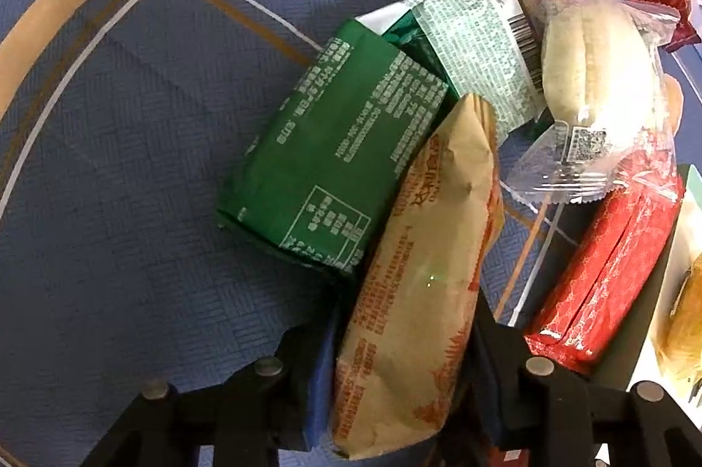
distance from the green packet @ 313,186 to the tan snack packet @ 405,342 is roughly 5cm
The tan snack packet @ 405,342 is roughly 3cm across.
